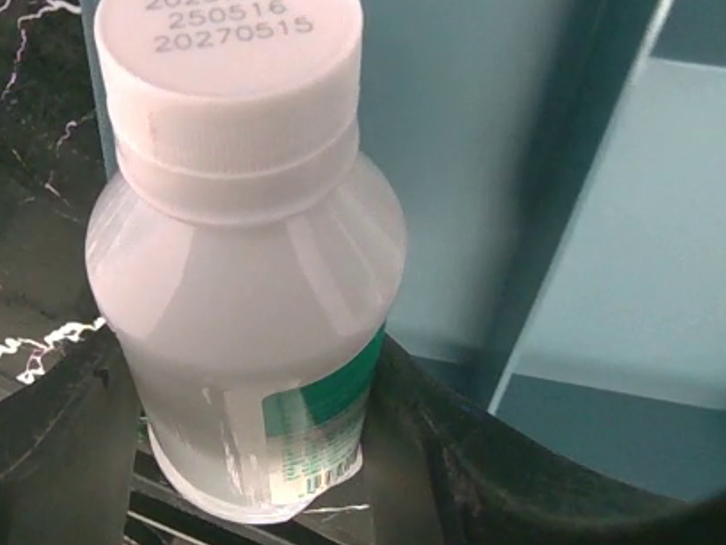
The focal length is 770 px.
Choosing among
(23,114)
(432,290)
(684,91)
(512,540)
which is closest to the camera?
(512,540)

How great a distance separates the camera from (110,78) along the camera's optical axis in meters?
0.077

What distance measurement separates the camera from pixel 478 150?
149mm

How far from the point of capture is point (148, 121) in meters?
0.077

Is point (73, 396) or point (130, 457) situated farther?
point (130, 457)

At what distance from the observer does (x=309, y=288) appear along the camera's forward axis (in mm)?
96

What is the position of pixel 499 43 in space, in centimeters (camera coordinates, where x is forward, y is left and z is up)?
(13.3, -2.3, 3.9)

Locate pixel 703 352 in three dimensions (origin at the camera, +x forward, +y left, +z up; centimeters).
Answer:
(18.3, -7.5, -1.8)

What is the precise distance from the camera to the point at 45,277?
7.73 inches

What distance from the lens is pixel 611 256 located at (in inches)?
6.52

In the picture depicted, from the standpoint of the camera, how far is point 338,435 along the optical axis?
0.124 meters

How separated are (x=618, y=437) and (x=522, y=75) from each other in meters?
0.096

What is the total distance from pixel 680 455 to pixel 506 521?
14.0 cm

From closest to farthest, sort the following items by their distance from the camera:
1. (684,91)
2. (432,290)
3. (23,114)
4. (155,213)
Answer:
1. (155,213)
2. (684,91)
3. (23,114)
4. (432,290)

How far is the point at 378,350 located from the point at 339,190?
0.037 metres

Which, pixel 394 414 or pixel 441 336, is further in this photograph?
pixel 441 336

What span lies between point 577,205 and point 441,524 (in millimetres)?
63

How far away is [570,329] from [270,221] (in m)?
0.112

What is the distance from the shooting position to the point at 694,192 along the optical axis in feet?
0.496

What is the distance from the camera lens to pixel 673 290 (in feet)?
0.558

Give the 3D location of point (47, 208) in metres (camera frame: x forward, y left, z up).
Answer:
(0.177, 0.076, 0.015)

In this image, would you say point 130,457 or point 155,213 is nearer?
point 155,213

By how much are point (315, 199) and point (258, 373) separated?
0.025 meters
